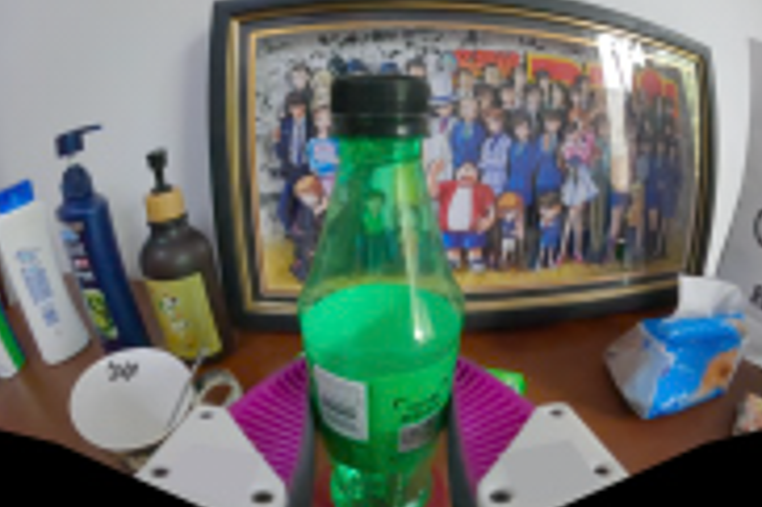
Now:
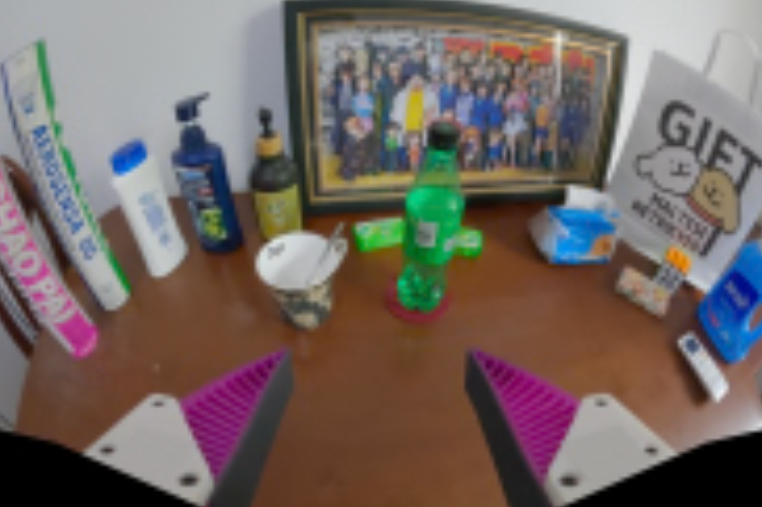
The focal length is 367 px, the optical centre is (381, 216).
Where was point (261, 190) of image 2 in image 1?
[152, 276]
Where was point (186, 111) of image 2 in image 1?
[66, 141]
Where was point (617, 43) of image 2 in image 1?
[697, 58]
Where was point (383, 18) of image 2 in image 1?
[354, 20]
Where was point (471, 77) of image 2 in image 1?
[502, 109]
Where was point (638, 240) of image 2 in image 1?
[760, 349]
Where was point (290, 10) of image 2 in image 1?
[220, 15]
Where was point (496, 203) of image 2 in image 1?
[554, 322]
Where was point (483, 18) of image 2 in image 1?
[511, 14]
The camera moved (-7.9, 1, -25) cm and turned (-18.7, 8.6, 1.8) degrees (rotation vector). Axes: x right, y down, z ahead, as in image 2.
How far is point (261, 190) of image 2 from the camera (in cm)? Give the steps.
In image 1: (152, 276)
Lens distortion: too large to triangulate
Estimated depth ~ 49.4 cm
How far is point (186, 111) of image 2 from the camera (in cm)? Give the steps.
In image 1: (66, 141)
Lens distortion: too large to triangulate
Estimated depth ~ 40.5 cm
